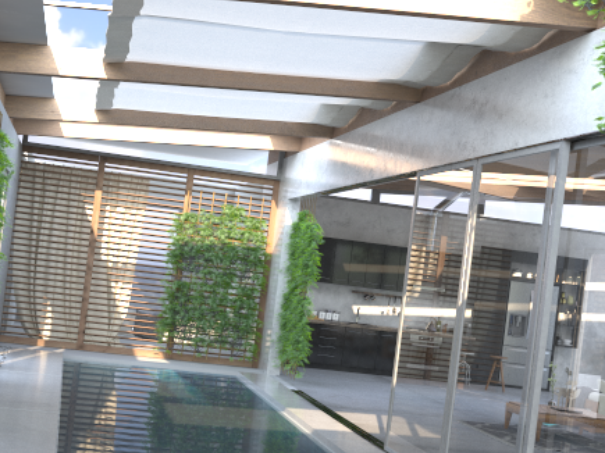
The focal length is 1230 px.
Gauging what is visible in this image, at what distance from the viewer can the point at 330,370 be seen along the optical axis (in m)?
21.4

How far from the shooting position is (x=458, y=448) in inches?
383

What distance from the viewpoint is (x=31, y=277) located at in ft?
63.7

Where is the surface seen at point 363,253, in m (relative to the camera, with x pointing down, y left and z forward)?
(0.48, -1.08, 21.73)

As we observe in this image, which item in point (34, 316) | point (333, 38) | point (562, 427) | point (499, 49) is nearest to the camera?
point (562, 427)

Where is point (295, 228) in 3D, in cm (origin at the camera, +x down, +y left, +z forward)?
(4, 10, 1906)

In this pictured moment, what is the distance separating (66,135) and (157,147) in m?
1.96

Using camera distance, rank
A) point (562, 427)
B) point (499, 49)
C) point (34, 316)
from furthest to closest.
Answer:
1. point (34, 316)
2. point (499, 49)
3. point (562, 427)

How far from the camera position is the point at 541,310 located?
8.37 meters

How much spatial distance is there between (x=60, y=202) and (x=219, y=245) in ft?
8.65

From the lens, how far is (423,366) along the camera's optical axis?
10962 millimetres

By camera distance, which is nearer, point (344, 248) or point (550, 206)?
point (550, 206)

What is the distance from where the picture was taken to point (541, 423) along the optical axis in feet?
27.4

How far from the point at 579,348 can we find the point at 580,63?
6.29 ft

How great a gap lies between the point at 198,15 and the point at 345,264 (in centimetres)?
1307

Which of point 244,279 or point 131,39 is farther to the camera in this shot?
point 244,279

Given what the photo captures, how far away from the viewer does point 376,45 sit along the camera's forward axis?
10.4 m

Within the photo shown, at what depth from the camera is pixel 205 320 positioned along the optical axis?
1963 centimetres

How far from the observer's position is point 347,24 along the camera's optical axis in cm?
887

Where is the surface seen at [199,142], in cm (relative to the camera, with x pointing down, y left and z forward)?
(-125, 153, 1850)

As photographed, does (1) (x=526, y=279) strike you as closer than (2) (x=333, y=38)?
Yes

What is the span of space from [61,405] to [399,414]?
3742mm

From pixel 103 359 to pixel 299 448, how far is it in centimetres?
740
